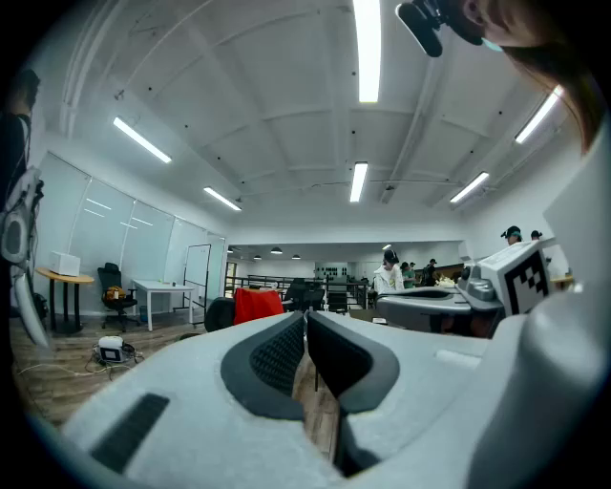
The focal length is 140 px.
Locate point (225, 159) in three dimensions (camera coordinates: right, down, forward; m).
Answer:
(-2.013, -2.058, 3.059)

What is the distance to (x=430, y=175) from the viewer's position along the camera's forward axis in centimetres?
291.1

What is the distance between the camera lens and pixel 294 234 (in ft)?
15.44

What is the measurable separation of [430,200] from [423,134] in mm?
2998

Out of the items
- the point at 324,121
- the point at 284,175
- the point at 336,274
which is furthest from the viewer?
the point at 336,274

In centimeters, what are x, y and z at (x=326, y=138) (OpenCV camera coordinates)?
(41.9, -216.1, 263.2)

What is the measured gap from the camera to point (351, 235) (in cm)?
435.3

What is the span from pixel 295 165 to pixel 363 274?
421.4 centimetres

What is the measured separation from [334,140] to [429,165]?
243.3 cm

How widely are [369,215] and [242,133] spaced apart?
4.13 meters

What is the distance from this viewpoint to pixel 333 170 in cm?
346.7

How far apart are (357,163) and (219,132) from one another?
282.4cm

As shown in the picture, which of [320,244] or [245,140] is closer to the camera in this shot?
[245,140]

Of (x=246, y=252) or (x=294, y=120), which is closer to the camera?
(x=294, y=120)

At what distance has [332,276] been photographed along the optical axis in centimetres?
524.3

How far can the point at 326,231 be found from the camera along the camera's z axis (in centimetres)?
453.0

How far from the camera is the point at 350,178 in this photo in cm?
362.2

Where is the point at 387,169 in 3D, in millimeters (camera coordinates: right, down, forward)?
(2058, -1840, 3154)

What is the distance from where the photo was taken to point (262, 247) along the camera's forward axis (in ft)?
19.99

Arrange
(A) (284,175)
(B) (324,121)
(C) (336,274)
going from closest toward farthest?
1. (B) (324,121)
2. (A) (284,175)
3. (C) (336,274)

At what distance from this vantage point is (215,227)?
4.46 metres

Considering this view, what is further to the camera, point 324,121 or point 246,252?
point 246,252

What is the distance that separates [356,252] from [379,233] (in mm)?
1261
